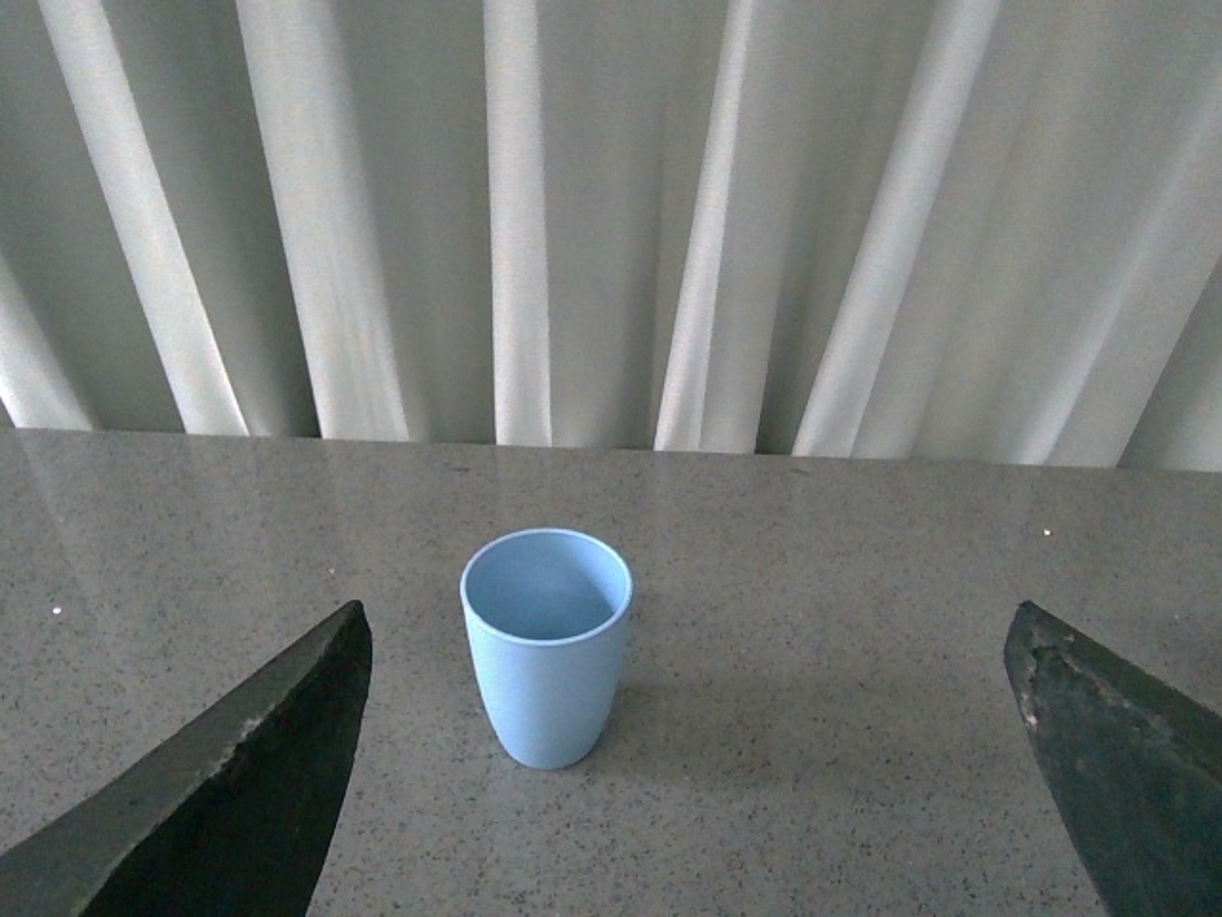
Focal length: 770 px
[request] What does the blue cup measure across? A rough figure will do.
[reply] Approximately 7 centimeters
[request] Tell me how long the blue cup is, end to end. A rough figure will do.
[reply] Approximately 12 centimeters
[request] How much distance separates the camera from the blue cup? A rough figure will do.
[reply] Approximately 31 centimeters
